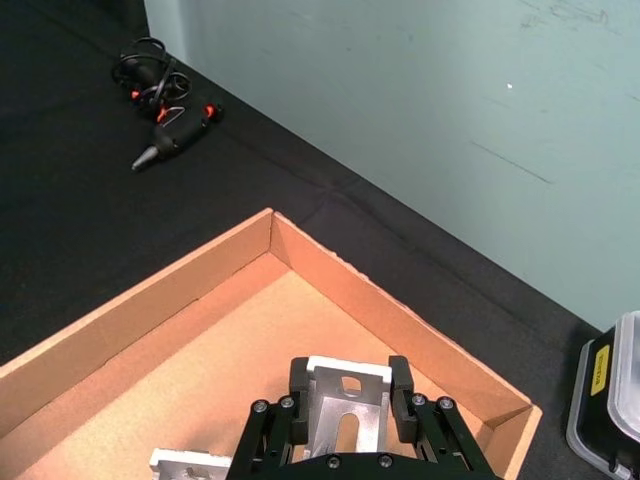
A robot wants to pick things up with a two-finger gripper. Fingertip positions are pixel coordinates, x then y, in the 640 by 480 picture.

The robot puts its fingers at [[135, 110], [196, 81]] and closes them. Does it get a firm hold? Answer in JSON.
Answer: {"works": true}

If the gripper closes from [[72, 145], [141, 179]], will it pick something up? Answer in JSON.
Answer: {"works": false, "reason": "slips"}

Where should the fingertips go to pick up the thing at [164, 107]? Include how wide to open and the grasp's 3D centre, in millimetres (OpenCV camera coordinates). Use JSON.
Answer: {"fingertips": [[146, 121], [193, 82]], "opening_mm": 87, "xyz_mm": [-140, -133, 372]}

